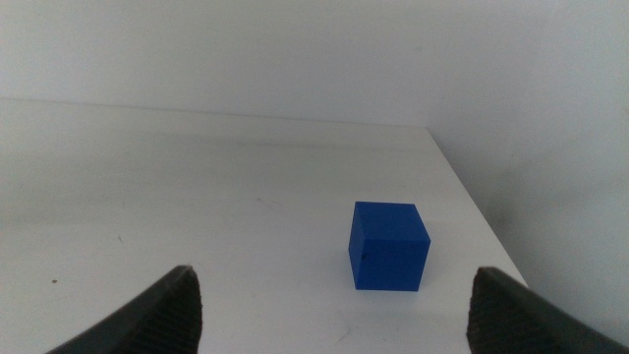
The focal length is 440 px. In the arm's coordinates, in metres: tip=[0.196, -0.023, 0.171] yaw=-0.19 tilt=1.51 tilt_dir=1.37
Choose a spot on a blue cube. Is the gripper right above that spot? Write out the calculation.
Blue cube: at (387, 245)
Going straight down, the gripper lands: below the image
Gap right in the image ~ 0.054 m
Gap up in the image ~ 0.180 m
Image right, in the arm's axes = (cos(yaw), sin(yaw)) = (cos(-0.19), sin(-0.19)) = (0.982, -0.189)
Image up, in the arm's axes = (-sin(yaw), cos(yaw)) = (0.189, 0.982)
Move = gap right * image right + gap up * image up = 0.054 * (0.982, -0.189) + 0.180 * (0.189, 0.982) = (0.087, 0.167) m
New position = tip + move = (0.196, -0.023) + (0.087, 0.167) = (0.283, 0.144) m
Length of the move = sqrt(0.087**2 + 0.167**2) = 0.188 m
Lined up (within 0.02 m)? 0.188 >= 0.02, so no
